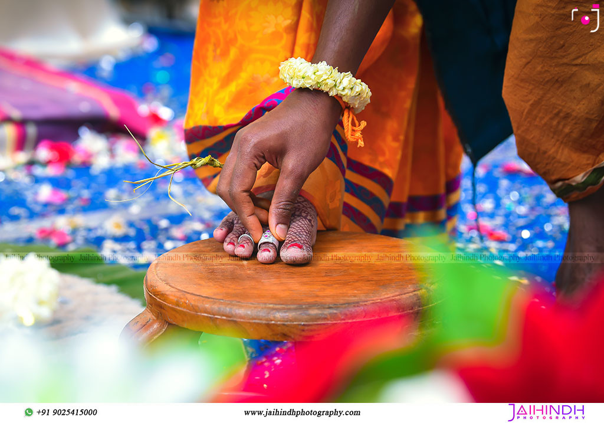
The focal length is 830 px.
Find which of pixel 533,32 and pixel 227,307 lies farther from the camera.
pixel 533,32

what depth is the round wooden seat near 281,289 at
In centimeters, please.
72.1 cm

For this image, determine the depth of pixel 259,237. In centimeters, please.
80.0 cm

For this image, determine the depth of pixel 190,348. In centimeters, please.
76.4 cm

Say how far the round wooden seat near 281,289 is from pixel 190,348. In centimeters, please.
11.1 cm

